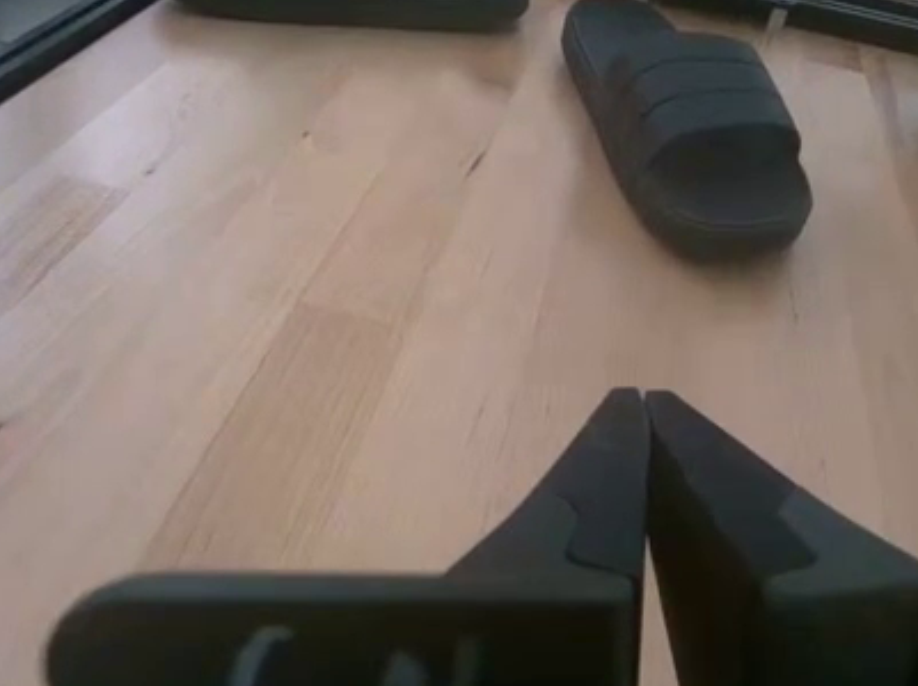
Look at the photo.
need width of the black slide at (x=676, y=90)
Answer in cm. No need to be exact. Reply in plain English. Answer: A grasp on the black slide at (x=676, y=90) requires a jaw opening of about 9 centimeters.
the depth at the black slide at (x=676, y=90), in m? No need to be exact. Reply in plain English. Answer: The black slide at (x=676, y=90) sits 0.36 meters from the camera.
